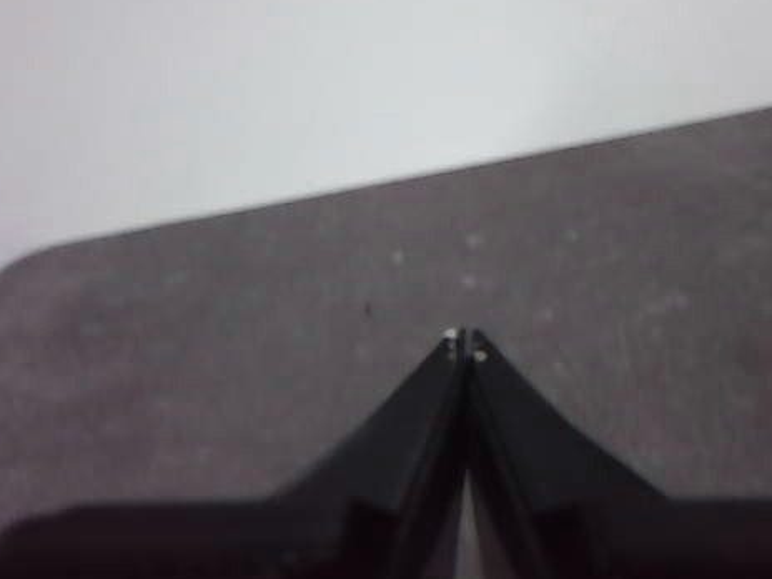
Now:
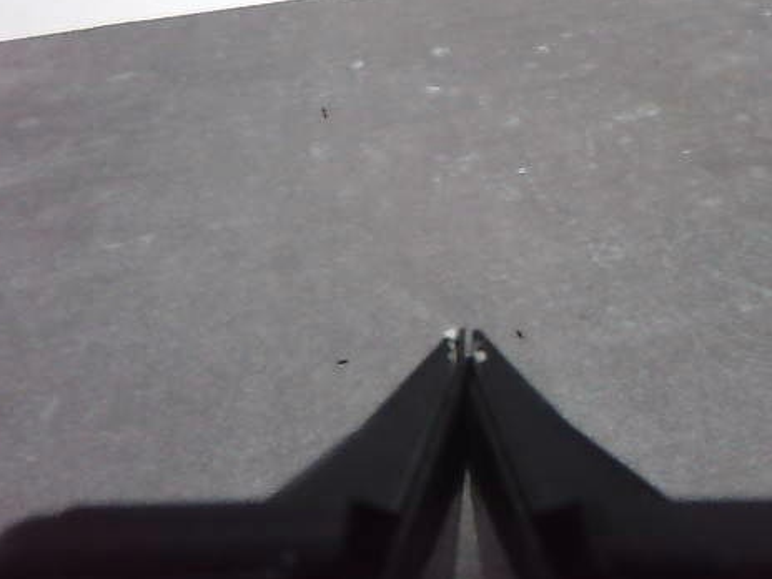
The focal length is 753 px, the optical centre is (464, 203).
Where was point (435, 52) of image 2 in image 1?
[470, 242]
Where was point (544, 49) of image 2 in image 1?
[573, 236]
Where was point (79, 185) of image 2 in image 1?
[139, 394]
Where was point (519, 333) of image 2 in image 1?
hidden
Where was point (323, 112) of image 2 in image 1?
[366, 308]
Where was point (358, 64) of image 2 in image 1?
[398, 256]
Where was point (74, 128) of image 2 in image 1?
[134, 333]
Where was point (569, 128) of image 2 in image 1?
[602, 322]
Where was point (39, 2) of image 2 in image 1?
[104, 206]
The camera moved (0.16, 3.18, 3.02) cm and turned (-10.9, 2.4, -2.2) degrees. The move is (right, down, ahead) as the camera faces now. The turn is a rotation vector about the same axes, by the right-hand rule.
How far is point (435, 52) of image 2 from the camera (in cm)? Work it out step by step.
Same point in image 1: (470, 242)
Lens distortion: small
With the camera's turn undone = (470, 242) rotated by (10.9, -2.4, 2.2) degrees = (440, 98)
Disparity in y = 98 − 52 = 46 px
Pixels from centre = 98 − 203 = -105 px
Depth = (focal length × move down − pixels from centre × move ahead) ÷ disparity = (753 × 3.18 − (-105) × 3.02) ÷ 46 = (2394.54 − (-317.1)) ÷ 46 = 2711.64 ÷ 46 = 58.9 cm
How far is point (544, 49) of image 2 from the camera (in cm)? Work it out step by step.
Same point in image 1: (573, 236)
Lens distortion: small
With the camera's turn undone = (573, 236) rotated by (10.9, -2.4, 2.2) degrees = (543, 96)
Disparity in y = 96 − 49 = 47 px
Pixels from centre = 96 − 203 = -107 px
Depth = (focal length × move down − pixels from centre × move ahead) ÷ disparity = (753 × 3.18 − (-107) × 3.02) ÷ 47 = (2394.54 − (-323.14)) ÷ 47 = 2717.68 ÷ 47 = 57.8 cm
